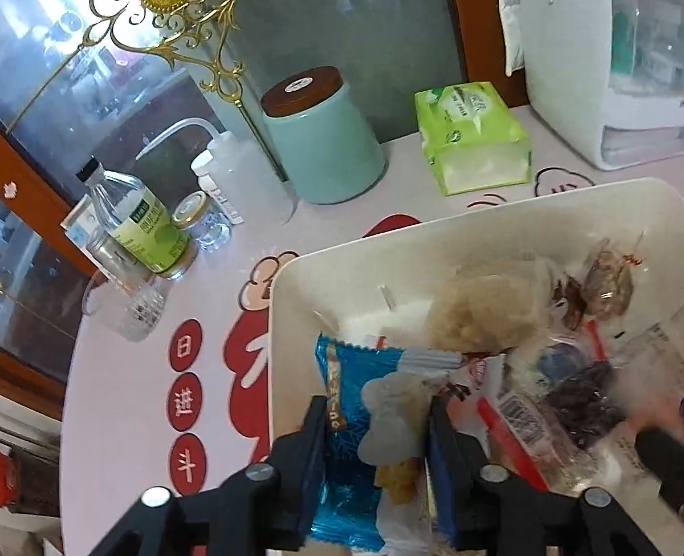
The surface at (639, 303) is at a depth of 8 in.
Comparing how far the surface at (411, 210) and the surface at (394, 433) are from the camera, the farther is the surface at (411, 210).
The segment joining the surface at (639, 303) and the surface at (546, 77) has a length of 10 in.
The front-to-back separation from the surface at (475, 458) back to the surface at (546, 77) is 8 in.
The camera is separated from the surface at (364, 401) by 4 in.
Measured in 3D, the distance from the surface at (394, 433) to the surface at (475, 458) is 1 in.
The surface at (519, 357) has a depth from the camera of 7 in.
